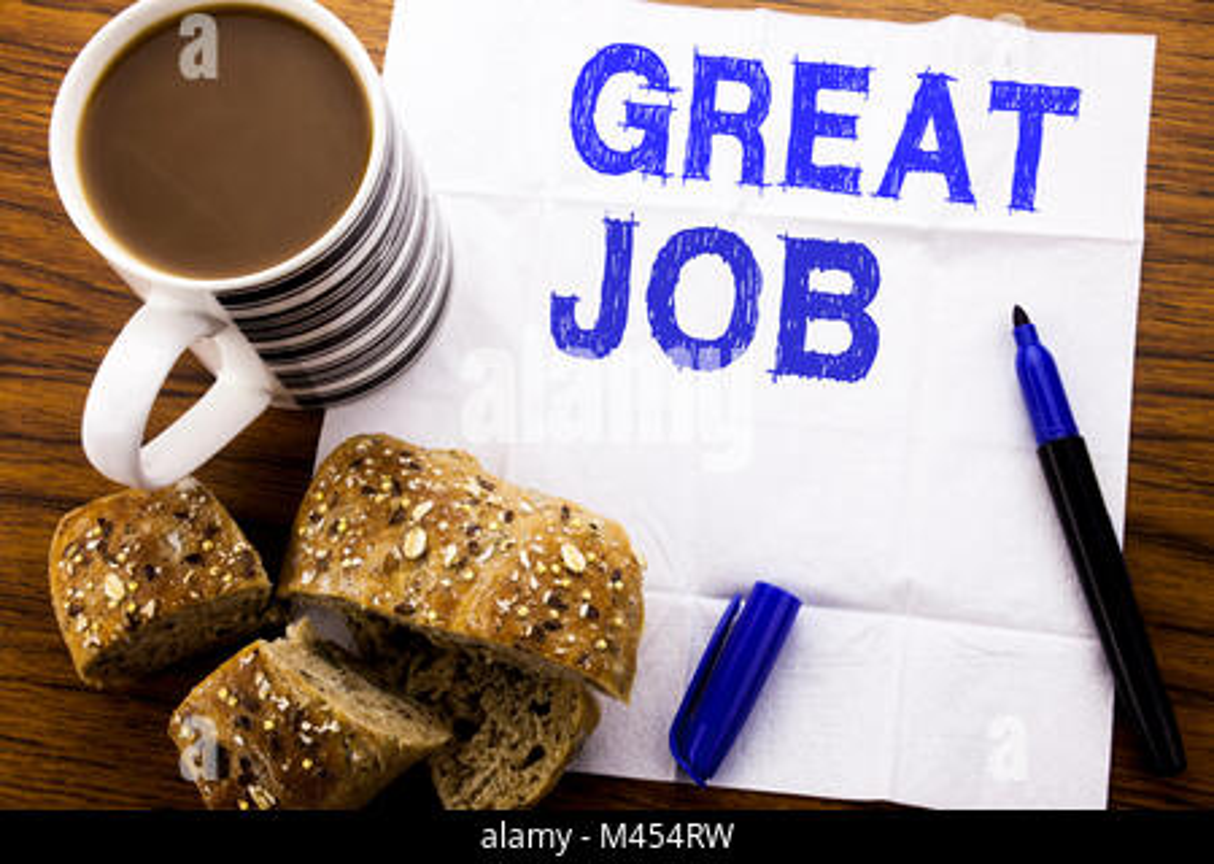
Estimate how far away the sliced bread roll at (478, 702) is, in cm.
39.1
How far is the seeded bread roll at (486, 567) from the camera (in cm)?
37.7
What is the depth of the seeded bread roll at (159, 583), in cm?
37.9
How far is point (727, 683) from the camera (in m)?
0.396
